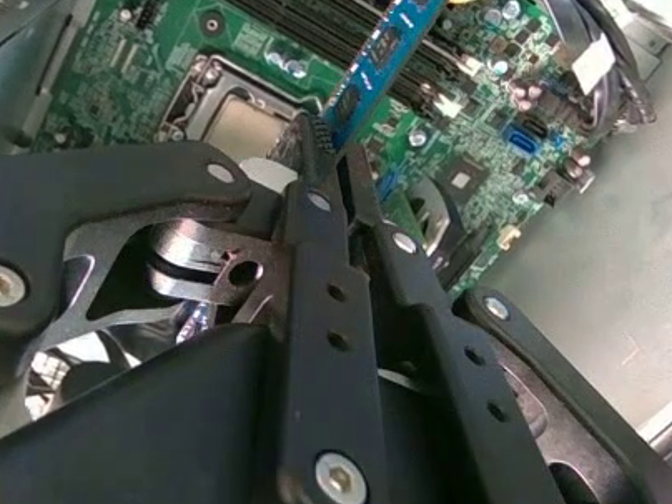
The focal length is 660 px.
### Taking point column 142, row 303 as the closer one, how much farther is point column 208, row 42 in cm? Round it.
approximately 18 cm

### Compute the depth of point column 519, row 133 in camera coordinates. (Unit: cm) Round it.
approximately 32 cm

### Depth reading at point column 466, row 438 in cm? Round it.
approximately 8 cm

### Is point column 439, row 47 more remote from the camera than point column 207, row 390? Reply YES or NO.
YES

